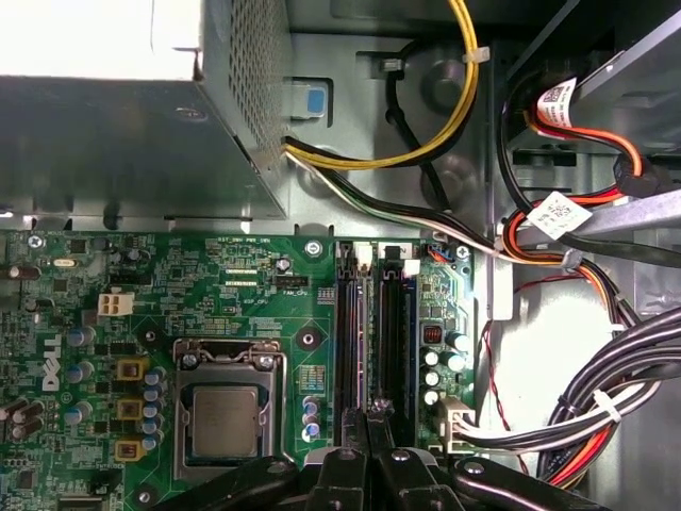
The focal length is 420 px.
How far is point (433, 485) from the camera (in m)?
0.09
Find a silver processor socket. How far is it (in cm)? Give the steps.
Position in the image: (225, 409)
Edge pixels: (224, 459), (225, 387)
Apparent size = √((225 − 224)² + (459 − 387)²) = 72 px
True size ≈ 3.3 cm
Depth = focal length × true size ÷ apparent size = 420 × 3.3 ÷ 72 = 19.2 cm
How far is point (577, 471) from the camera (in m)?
0.15
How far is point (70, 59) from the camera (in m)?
0.06
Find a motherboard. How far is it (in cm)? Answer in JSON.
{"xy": [244, 277], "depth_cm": 20.4}
